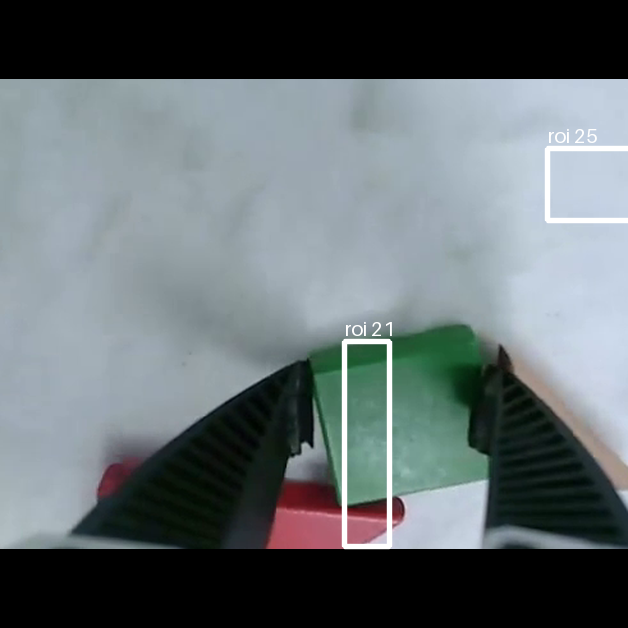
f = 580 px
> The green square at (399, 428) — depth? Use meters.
0.117 m.
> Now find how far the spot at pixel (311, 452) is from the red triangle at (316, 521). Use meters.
0.014 m.
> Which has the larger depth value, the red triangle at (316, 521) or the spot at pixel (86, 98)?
The red triangle at (316, 521).
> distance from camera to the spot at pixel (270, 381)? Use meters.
0.111 m.
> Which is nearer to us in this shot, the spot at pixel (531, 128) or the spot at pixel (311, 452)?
The spot at pixel (531, 128).
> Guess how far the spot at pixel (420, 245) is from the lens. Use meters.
0.109 m.
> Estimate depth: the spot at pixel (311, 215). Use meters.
0.107 m.
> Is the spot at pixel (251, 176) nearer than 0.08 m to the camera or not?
No.
